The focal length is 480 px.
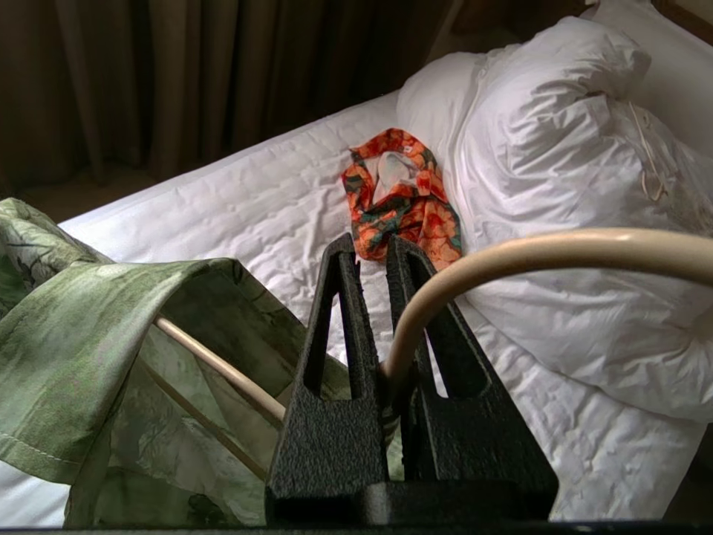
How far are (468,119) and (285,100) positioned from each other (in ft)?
3.58

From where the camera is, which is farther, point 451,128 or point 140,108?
point 140,108

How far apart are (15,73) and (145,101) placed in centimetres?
42.1

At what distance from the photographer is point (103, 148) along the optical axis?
1.86 metres

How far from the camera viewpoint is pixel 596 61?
99.0 cm

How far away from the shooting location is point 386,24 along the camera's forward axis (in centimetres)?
203.9

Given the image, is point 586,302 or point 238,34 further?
point 238,34

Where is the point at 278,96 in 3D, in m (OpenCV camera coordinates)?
(-0.331, -0.714, 1.998)

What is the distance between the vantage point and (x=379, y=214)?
108.3 centimetres

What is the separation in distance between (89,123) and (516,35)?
1.53 metres

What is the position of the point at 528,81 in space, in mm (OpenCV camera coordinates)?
(355, -386, 1004)

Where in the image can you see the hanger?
(573, 253)

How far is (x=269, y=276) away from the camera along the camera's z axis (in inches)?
38.62

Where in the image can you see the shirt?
(62, 349)

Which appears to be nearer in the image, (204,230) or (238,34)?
(204,230)

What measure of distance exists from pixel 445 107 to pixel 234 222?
1.975 feet

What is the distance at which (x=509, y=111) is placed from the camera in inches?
39.43

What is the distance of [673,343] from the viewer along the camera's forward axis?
3.183 feet

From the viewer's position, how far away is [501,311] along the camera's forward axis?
1.04m
